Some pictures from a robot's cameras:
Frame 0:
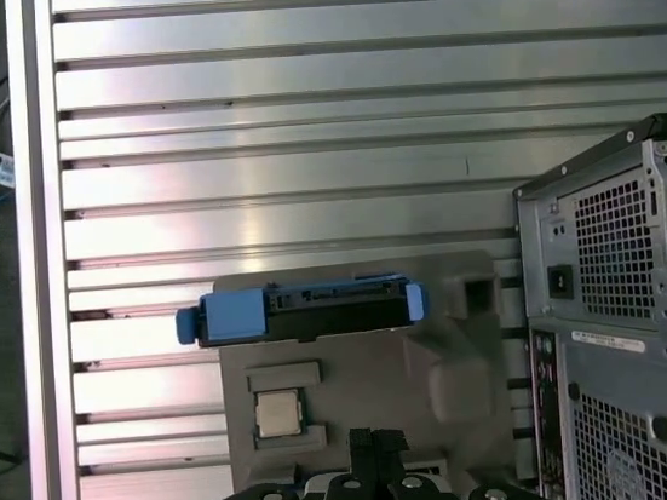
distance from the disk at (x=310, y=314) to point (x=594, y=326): 0.182m
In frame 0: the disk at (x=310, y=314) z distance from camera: 0.222m
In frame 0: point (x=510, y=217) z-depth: 0.383m
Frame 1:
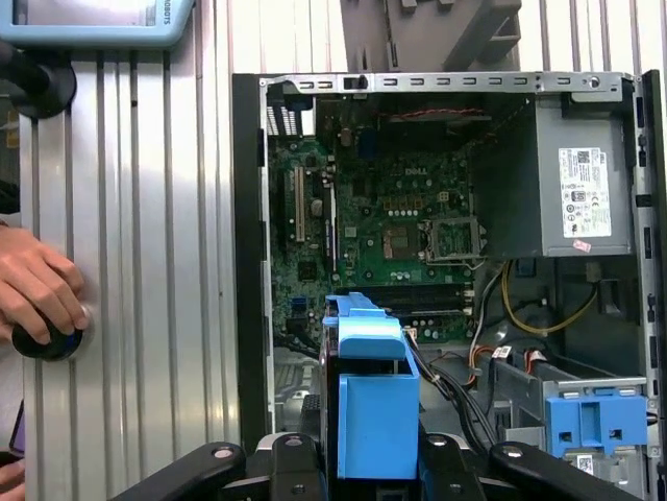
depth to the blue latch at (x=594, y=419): 0.340m
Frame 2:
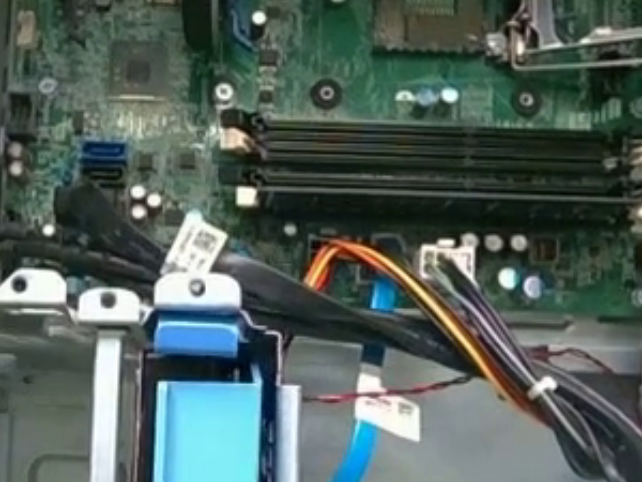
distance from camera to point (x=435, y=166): 0.322m
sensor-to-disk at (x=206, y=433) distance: 0.165m
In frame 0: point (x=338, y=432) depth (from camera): 0.361m
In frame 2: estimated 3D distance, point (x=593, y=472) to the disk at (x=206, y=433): 0.146m
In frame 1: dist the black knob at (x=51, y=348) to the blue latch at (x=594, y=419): 0.534m
